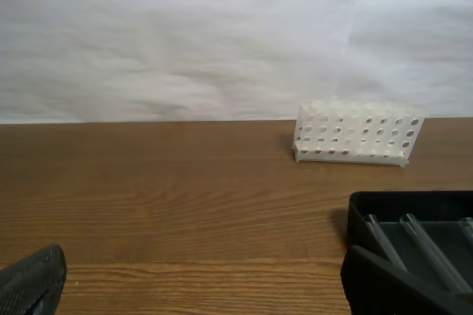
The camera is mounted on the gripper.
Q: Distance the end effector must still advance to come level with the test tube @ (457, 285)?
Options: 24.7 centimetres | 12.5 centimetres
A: 12.5 centimetres
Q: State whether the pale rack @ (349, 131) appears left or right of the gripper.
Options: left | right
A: right
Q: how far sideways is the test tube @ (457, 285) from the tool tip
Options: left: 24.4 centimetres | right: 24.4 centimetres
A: right: 24.4 centimetres
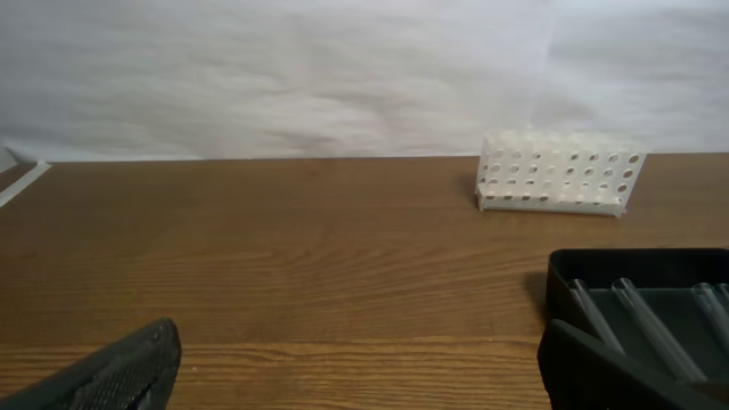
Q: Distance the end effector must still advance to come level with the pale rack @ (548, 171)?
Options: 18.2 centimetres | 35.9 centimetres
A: 35.9 centimetres
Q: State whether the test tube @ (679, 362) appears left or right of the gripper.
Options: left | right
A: right
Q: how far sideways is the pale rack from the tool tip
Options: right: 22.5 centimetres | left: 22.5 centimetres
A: right: 22.5 centimetres
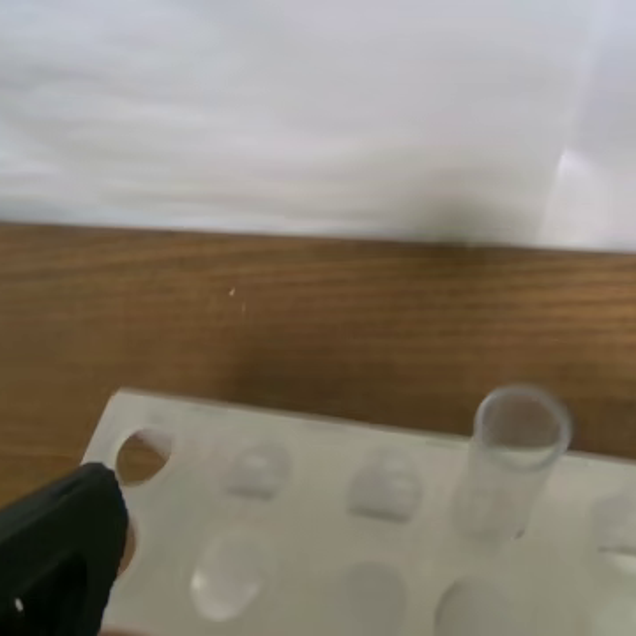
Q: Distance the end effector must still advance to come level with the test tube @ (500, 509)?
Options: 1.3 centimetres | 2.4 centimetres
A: 2.4 centimetres
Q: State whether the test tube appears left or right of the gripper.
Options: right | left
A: right
